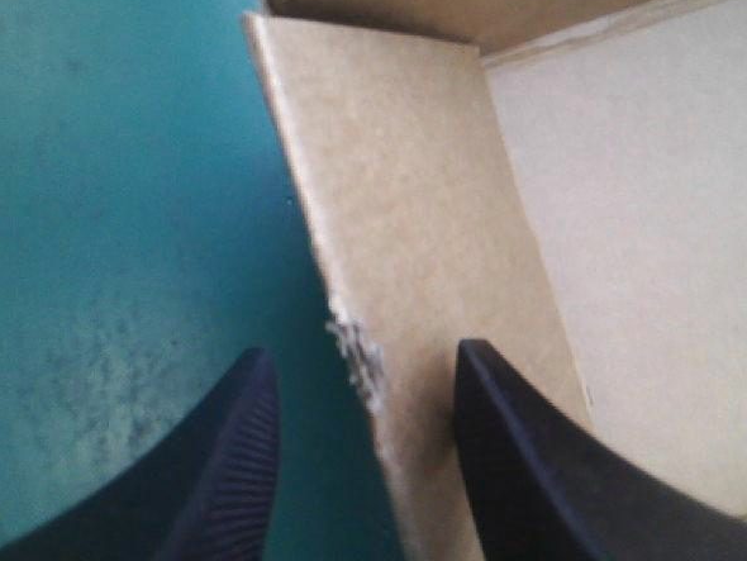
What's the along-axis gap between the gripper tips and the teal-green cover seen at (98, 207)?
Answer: 112 millimetres
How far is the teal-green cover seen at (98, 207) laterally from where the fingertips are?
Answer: left by 93 millimetres
